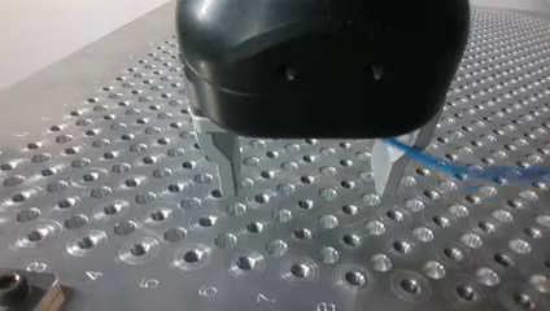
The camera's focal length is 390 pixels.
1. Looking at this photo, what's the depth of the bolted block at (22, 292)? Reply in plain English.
Relative to the camera, the bolted block at (22, 292) sits at a depth of 12.0 cm.
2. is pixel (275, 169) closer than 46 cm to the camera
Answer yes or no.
Yes.
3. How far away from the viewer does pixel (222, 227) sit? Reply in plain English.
The depth at pixel (222, 227) is 16.1 cm.
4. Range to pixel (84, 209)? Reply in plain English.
Seen from the camera, pixel (84, 209) lies at a depth of 16.5 cm.
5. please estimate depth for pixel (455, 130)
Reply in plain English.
The distance between the camera and pixel (455, 130) comes out to 25.5 cm.
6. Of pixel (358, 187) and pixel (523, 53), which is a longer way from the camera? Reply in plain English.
Comparing how far pixel (358, 187) and pixel (523, 53) are from the camera, the farther is pixel (523, 53).
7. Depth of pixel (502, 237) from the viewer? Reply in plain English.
The z-distance from the camera to pixel (502, 237) is 16.9 cm.
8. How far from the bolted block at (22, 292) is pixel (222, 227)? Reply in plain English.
The estimated distance from the bolted block at (22, 292) to pixel (222, 227) is 7.0 cm.
